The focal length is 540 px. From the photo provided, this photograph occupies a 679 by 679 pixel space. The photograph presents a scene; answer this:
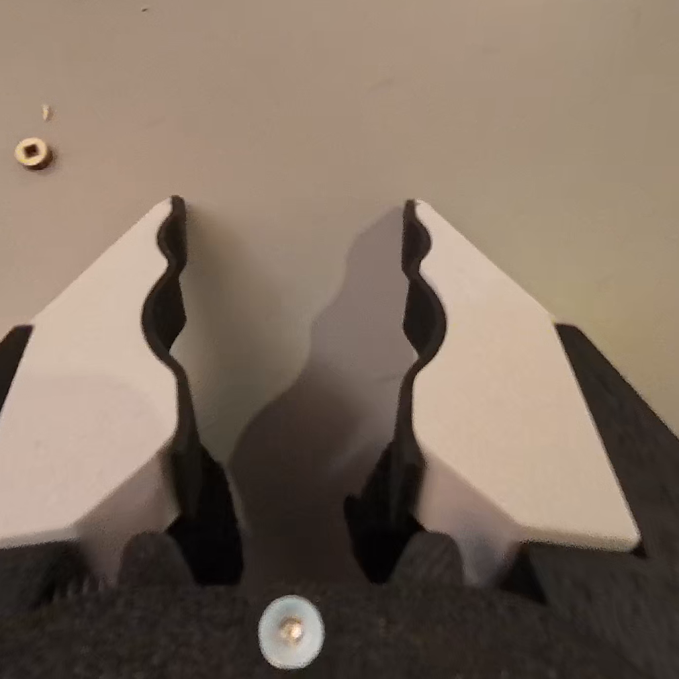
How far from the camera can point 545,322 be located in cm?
9.5

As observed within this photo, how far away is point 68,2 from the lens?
0.496 ft

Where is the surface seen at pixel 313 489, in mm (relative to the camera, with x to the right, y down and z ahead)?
(-7, 35, 143)

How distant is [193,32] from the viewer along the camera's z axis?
154mm

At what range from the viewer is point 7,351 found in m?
0.08

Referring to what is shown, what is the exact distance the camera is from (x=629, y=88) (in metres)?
0.16

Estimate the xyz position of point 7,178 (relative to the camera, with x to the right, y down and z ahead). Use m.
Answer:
(-0.097, -0.048, 0.144)

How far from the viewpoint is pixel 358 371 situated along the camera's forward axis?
147 millimetres

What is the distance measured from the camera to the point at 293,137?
0.15m

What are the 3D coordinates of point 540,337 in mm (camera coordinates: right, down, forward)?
(32, -2, 92)

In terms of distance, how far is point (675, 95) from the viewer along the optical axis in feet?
0.54

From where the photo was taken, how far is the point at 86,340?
0.09 metres

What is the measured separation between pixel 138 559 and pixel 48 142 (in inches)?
5.30
